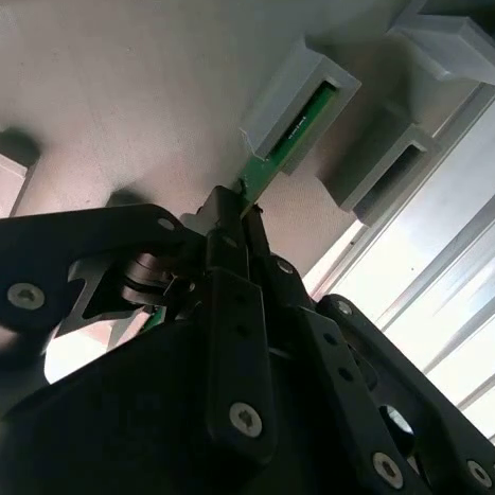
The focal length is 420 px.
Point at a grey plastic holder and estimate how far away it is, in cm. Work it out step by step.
Pixel: (307, 68)
Edges: (257, 157), (331, 60)
Apparent size = √((331 − 257)² + (157 − 60)²) = 122 px
Actual size ≈ 3.5 cm
Depth = focal length × actual size ÷ apparent size = 420 × 3.5 ÷ 122 = 12.0 cm
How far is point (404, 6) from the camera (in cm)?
13.3
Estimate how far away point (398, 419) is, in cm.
10.1
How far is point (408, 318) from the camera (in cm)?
20.6
